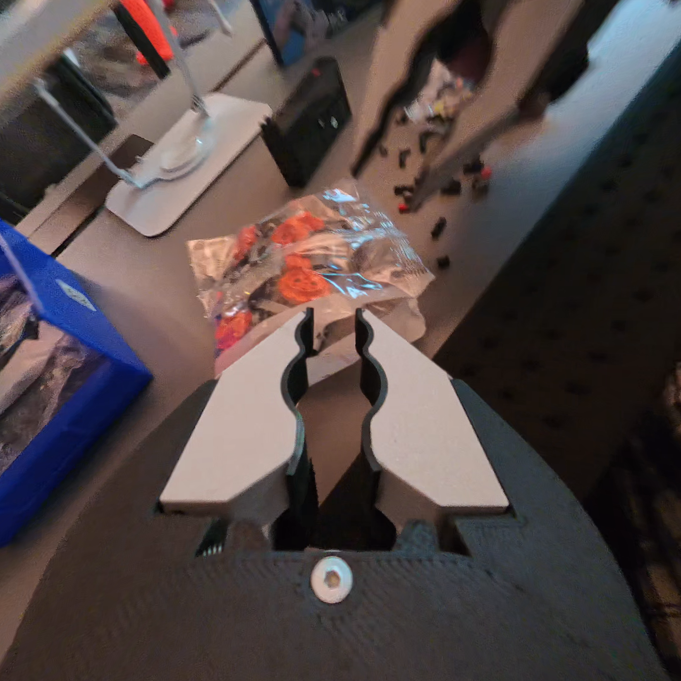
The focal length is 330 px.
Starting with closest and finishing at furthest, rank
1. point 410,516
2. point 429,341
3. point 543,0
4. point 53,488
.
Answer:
1. point 410,516
2. point 543,0
3. point 429,341
4. point 53,488

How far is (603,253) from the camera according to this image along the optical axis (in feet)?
0.654

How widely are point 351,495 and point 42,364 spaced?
0.272 meters

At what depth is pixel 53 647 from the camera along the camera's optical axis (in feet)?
0.144

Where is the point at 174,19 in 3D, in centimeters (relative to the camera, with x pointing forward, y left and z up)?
(298.8, 146.6, 282.6)

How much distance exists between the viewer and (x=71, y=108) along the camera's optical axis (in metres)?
1.135

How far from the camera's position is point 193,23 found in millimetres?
2795

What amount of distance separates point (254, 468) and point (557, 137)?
1.087 feet

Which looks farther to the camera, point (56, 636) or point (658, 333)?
point (658, 333)

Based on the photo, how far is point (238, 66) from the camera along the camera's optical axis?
20.13 inches

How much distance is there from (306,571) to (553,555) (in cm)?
4.1

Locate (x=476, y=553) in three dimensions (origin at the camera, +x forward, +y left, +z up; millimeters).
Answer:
(55, -23, -36)

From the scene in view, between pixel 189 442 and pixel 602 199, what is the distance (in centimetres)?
26.6

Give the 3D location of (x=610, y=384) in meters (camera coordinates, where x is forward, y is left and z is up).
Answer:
(0.170, -0.136, -0.023)

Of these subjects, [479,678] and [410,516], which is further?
[410,516]

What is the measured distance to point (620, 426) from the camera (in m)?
0.162

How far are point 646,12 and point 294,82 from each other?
13.89 inches

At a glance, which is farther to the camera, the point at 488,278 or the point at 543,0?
the point at 488,278

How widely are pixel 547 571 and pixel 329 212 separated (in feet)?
0.824

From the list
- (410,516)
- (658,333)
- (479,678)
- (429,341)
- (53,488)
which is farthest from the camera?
(53,488)

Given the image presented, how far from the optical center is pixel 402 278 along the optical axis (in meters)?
0.218

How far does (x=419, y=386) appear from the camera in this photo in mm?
92

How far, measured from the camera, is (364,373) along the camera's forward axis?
0.106m
